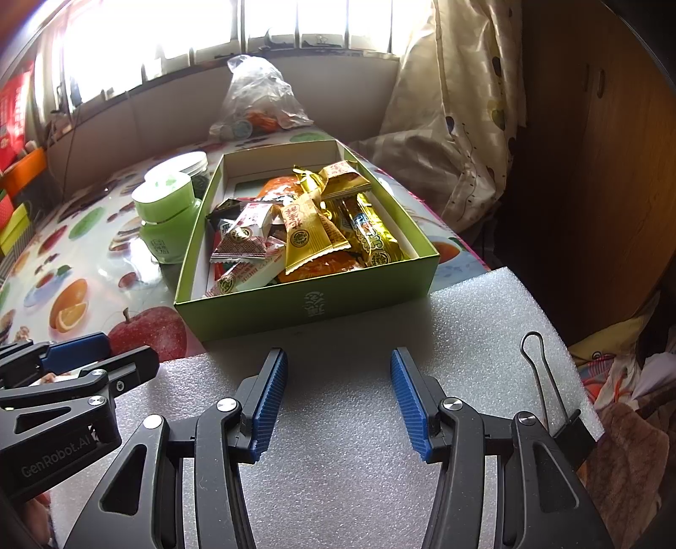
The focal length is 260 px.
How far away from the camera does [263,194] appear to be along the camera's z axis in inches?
9.11

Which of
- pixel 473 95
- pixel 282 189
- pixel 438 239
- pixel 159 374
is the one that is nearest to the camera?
pixel 159 374

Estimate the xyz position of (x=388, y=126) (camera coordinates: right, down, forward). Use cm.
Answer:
(14.5, -45.4, 62.6)

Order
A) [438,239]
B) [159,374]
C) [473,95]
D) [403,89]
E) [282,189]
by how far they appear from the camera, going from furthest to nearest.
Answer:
[403,89] > [473,95] > [282,189] > [438,239] > [159,374]

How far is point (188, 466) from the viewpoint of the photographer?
0.088 meters

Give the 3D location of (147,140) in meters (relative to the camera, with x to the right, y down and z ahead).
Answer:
(-0.506, -0.393, 0.475)

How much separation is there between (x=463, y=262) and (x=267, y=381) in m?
0.167

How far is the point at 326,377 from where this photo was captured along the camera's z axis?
12.3cm

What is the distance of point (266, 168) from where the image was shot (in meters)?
0.300

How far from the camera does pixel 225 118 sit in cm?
45.3

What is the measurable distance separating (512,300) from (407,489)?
13.4cm

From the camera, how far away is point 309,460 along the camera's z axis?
0.094 metres

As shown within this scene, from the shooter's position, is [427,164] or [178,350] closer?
[178,350]

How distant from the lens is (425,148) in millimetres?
541

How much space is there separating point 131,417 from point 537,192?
909 mm

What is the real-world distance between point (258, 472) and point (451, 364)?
0.354ft

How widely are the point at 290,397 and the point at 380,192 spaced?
0.168m

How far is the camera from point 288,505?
0.258 feet

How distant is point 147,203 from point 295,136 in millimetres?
395

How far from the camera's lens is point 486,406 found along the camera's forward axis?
10.5 cm

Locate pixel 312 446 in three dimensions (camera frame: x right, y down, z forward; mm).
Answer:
(-11, 69, 99)

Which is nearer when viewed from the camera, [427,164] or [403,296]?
[403,296]

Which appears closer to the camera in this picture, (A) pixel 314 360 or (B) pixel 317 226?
(A) pixel 314 360
